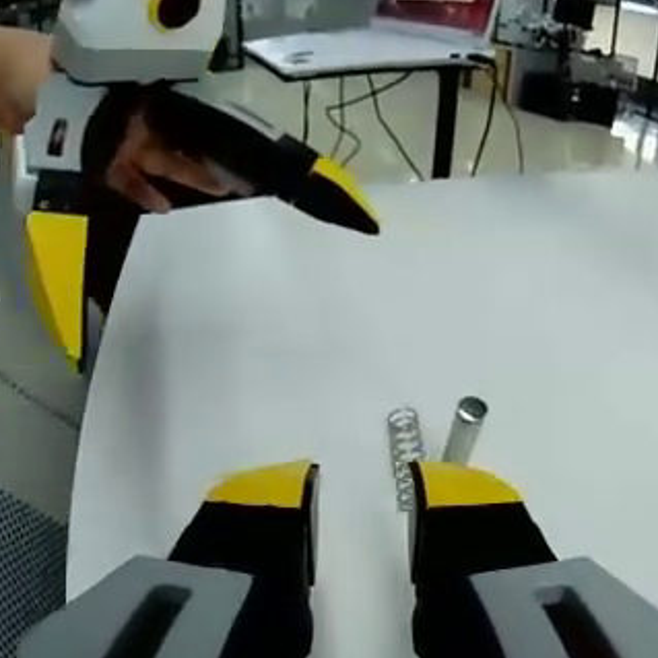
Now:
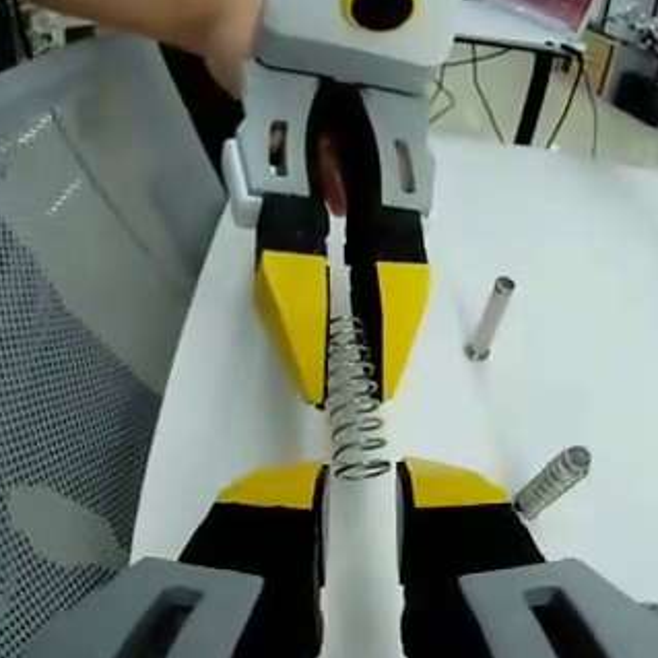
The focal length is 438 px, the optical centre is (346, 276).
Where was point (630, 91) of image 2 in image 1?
[534, 92]
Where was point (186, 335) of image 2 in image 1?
[82, 516]
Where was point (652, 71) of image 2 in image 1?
[553, 66]
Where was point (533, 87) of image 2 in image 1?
[442, 111]
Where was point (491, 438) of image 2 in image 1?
hidden
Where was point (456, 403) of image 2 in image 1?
hidden
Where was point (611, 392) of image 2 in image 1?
[624, 464]
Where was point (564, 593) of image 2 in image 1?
on the gripper
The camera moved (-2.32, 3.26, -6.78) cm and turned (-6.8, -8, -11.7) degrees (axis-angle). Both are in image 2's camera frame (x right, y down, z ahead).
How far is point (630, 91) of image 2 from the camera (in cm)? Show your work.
Same point in image 1: (534, 92)
Lens distortion: too large to triangulate
Depth by eye ≈ 363.0 cm
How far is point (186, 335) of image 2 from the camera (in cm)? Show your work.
Same point in image 1: (82, 516)
Lens distortion: too large to triangulate
Depth by eye ≈ 25.3 cm
